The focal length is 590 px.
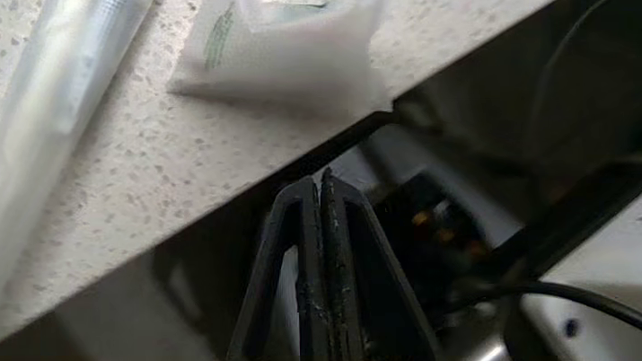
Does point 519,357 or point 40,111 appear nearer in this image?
point 40,111

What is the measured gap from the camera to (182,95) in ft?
0.799

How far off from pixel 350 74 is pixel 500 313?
0.155m

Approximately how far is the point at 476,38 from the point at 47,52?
0.616 feet

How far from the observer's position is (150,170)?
0.241 m

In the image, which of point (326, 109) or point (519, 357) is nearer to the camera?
point (326, 109)

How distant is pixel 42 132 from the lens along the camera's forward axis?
0.227m

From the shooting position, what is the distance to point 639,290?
28.7cm

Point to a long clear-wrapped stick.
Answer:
(42, 130)

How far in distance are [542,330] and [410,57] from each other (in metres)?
0.158

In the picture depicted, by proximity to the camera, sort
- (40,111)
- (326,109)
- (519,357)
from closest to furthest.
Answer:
(40,111)
(326,109)
(519,357)

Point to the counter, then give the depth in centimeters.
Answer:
[199,138], 24.6 centimeters

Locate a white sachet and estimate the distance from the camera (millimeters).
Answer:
(284, 57), 253 millimeters

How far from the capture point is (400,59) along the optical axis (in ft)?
0.892

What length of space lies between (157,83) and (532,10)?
178mm

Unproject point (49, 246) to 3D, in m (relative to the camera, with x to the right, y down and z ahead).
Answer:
(-0.111, 0.027, 0.229)

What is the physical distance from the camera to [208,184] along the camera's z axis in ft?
0.814

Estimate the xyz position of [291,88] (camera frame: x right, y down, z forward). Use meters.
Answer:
(-0.013, -0.039, 0.255)

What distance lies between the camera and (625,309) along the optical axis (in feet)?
0.936

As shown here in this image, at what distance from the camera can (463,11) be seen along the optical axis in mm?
281
